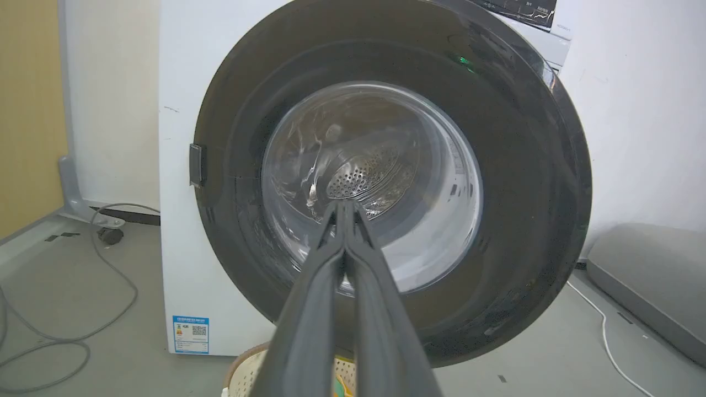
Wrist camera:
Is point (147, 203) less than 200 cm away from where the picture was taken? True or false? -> true
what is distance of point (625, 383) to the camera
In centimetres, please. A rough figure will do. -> 74 cm
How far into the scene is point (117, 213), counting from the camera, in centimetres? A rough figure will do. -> 95 cm
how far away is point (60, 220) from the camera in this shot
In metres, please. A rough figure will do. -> 0.86 m
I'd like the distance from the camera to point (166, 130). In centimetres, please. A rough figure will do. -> 39 cm
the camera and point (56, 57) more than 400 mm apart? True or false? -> true
